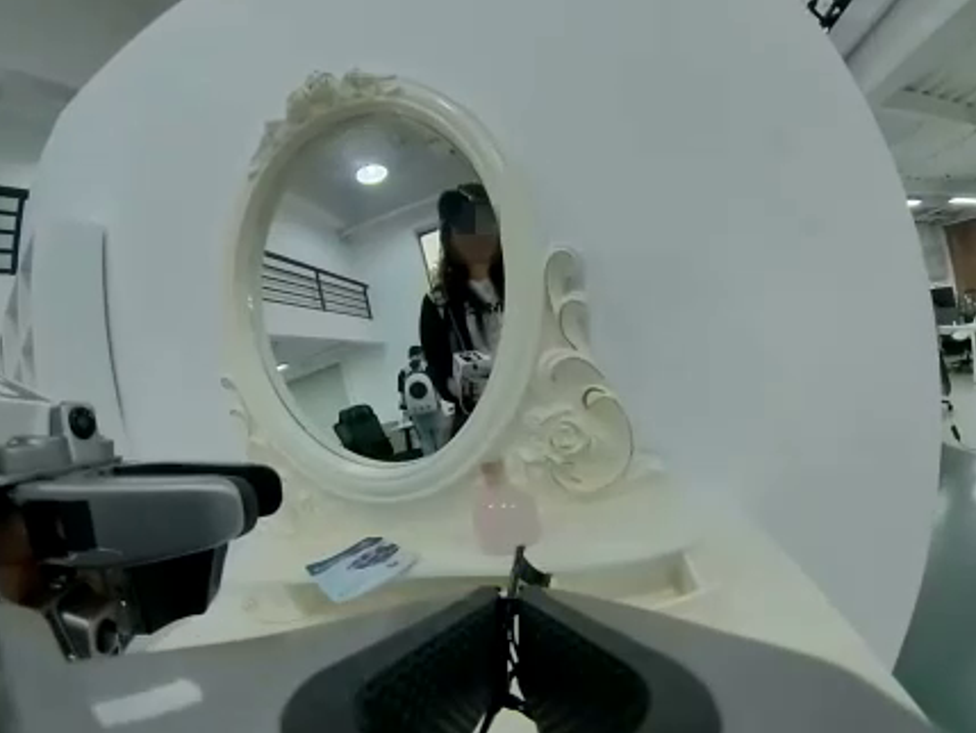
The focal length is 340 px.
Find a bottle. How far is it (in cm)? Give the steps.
Position in the image: (506, 513)
Endpoints: (472, 514), (534, 499)
Span in the image = √((534 − 472)² + (514 − 499)²) = 64 px
Actual span ≈ 7.2 cm
Depth = focal length × actual span / span in the image = 340 × 7.2 / 64 = 38.2 cm
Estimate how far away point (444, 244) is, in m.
0.450
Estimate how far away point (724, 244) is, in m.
0.364
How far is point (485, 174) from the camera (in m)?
0.386
